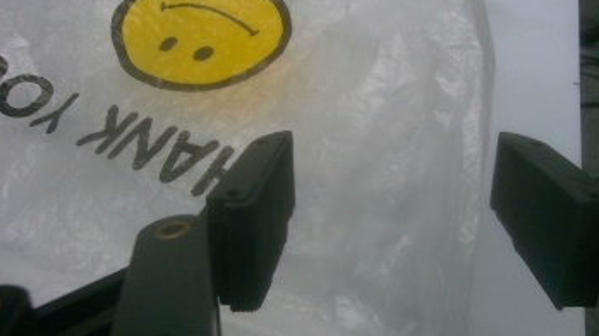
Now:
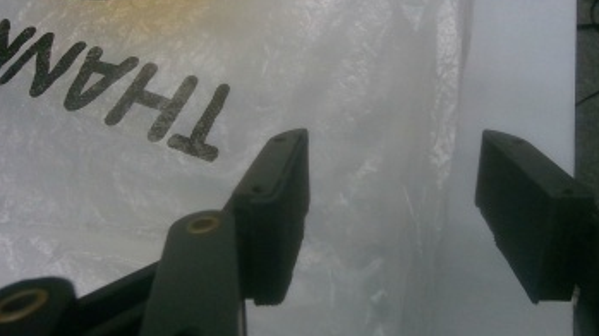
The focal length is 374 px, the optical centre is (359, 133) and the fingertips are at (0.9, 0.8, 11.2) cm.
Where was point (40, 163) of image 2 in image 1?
[135, 225]
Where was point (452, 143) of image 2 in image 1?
[475, 225]
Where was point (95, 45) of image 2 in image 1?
[184, 129]
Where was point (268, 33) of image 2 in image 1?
[326, 128]
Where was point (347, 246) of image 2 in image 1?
[387, 309]
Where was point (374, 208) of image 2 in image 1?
[410, 277]
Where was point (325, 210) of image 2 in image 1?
[368, 276]
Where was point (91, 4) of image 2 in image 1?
[182, 95]
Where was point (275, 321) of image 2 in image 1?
out of view
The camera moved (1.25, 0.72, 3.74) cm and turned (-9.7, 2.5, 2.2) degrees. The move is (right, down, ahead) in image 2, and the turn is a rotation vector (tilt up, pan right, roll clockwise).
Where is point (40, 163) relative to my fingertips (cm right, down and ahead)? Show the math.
In image 1: (135, 225)
Lens distortion: small
Without the rotation = (135, 225) rotated by (9.7, -2.5, -2.2) degrees = (122, 170)
Parallax in x = 122 - 40 = 82 px
Pixels from centre = 122 - 359 = -237 px
Depth = (focal length * move right - pixels from centre * move ahead) / parallax = (374 * 1.25 - (-237) * 3.74) / 82 = (467.5 - (-886.38)) / 82 = 1353.88 / 82 = 16.5 cm
Right of the camera = (x - centre x) * depth / focal length = (40 - 359) * 16.5 / 374 = -14.1 cm
Down from the camera = (y - centre y) * depth / focal length = (163 - 133) * 16.5 / 374 = 1.3 cm
Offset = (right, down, depth) - fingertips = (-14.1, 1.3, 16.5) - (0.9, 0.8, 11.2) = (-15.0, 0.5, 5.3) cm
Would closing now pinch that exact spot? no
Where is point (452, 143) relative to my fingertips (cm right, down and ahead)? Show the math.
In image 1: (475, 225)
Lens distortion: small, but the parallax is too slight for a reliable depth
Estimated depth ~ 15.7 cm
Right of the camera = (x - centre x) * depth / focal length = (452 - 359) * 15.7 / 374 = 3.9 cm
Down from the camera = (y - centre y) * depth / focal length = (143 - 133) * 15.7 / 374 = 0.4 cm
Offset = (right, down, depth) - fingertips = (3.9, 0.4, 15.7) - (0.9, 0.8, 11.2) = (3.0, -0.4, 4.5) cm
Would closing now pinch that exact spot? no
